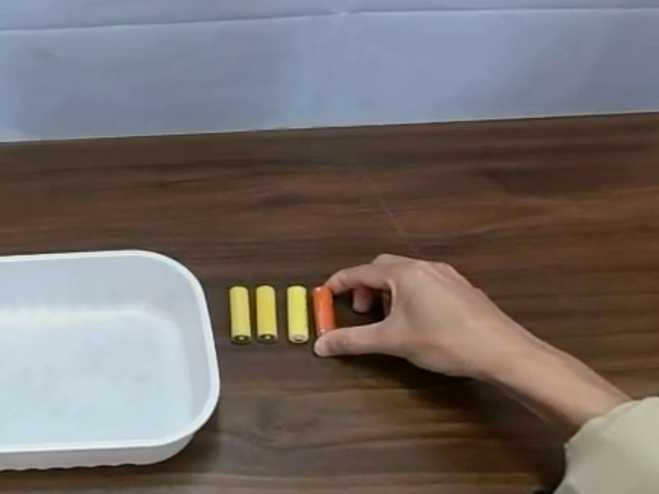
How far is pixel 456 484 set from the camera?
51.4cm

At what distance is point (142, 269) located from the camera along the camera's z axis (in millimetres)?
555

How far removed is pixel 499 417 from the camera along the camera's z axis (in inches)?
21.95

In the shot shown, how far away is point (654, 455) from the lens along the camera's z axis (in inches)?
17.57

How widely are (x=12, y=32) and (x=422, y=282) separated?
38.9cm

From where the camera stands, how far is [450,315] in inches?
19.77

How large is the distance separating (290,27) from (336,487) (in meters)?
0.40

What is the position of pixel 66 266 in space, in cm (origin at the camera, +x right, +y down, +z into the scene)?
(-19.8, 1.8, 53.8)

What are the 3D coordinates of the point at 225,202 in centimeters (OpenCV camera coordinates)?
(-8.9, -4.4, 65.1)

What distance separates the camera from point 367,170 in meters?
0.71

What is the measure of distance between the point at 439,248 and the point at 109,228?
0.27 meters

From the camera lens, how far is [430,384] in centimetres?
56.5

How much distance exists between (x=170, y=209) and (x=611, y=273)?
0.35 m

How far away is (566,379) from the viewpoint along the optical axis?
0.47 metres

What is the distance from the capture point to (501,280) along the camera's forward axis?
0.64 meters

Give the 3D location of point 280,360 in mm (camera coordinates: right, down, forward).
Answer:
(-35, 92, 551)
